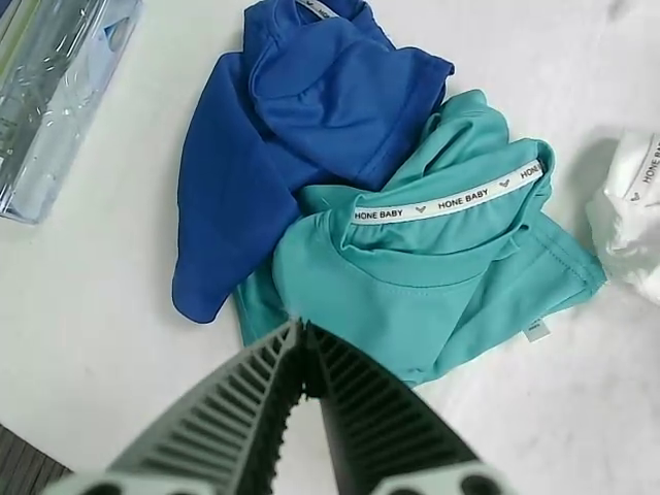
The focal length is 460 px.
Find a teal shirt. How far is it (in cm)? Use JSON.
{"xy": [429, 268], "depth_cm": 26.2}
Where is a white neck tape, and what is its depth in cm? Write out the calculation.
Pixel: (528, 174)
Endpoints: (355, 223), (543, 174)
Apparent span = √((543 - 355)² + (223 - 174)²) = 194 px
Actual span ≈ 10.9 cm
Depth = focal length · actual span / apparent span = 460 · 10.9 / 194 = 25.8 cm
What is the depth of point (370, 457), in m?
0.083
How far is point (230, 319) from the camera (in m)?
0.339
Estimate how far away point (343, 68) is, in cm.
30.5
